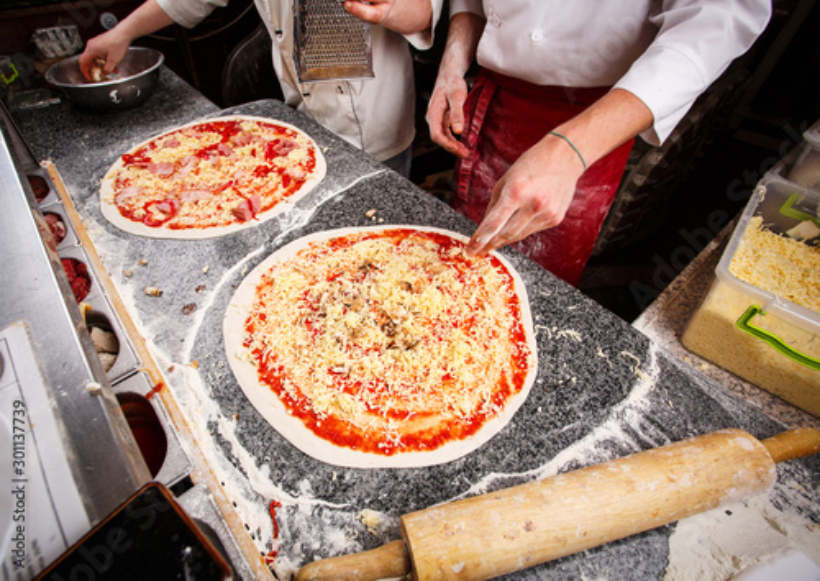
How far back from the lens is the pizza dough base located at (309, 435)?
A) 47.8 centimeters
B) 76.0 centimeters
A
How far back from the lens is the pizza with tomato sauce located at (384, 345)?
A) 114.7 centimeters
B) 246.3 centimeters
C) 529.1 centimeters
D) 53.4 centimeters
D
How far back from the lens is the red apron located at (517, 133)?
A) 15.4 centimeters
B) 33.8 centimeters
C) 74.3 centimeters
C
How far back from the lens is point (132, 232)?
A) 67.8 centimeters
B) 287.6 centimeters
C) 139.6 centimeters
A
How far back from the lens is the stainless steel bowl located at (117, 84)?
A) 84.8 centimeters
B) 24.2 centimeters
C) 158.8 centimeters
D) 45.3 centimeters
A
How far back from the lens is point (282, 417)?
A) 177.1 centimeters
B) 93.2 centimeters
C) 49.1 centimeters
C
